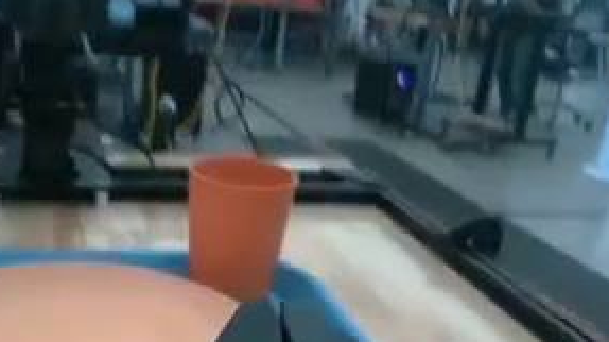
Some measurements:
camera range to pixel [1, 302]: 44.1 cm.
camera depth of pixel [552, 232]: 360.7 cm.
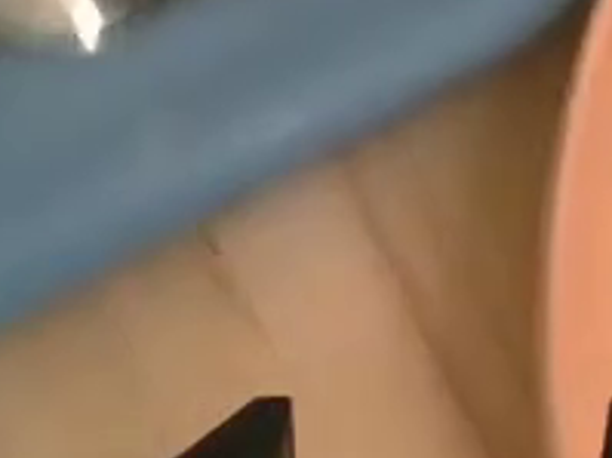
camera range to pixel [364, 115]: 17.3 cm.
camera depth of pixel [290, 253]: 18.8 cm.
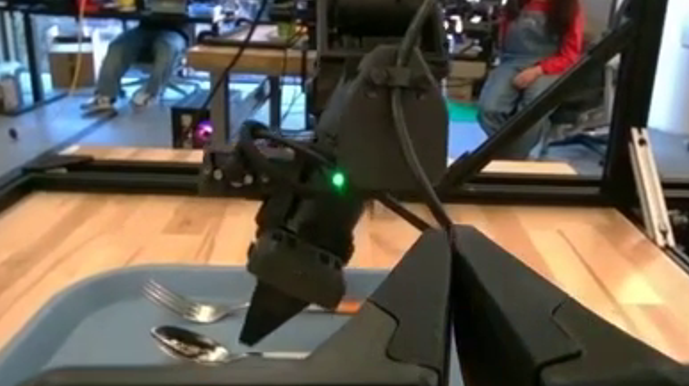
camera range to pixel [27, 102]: 401.2 cm.
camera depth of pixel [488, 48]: 214.5 cm.
